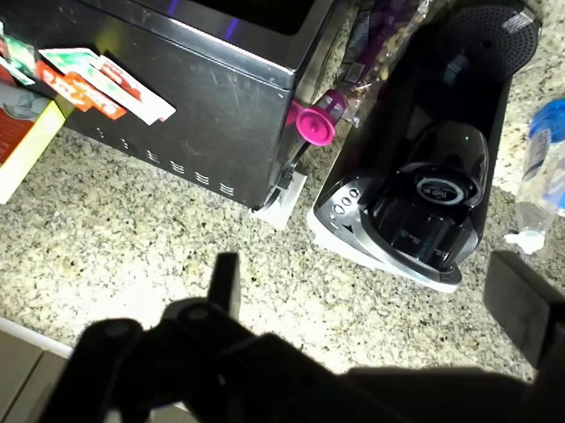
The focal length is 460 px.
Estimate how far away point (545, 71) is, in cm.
63.1
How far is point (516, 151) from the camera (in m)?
0.784
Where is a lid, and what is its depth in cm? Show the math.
Location: (558, 117)
Opposite edges: (551, 142), (560, 98)
Size in the image = √((560 - 551)² + (142 - 98)²) = 45 px
True size ≈ 6.7 cm
Depth = focal length × true size / size in the image = 460 × 6.7 / 45 = 68.5 cm
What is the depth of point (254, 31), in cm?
40.6
